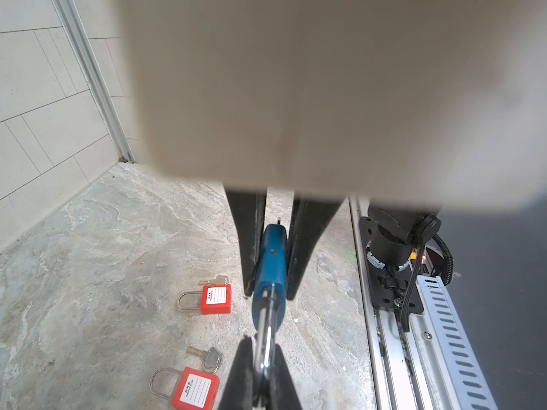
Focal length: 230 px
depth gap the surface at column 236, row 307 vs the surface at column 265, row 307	27.5 cm
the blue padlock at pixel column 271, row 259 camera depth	10.1 cm
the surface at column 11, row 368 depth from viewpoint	27.9 cm
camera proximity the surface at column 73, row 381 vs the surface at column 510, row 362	the surface at column 73, row 381
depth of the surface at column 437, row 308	36.9 cm
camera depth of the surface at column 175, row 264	42.3 cm
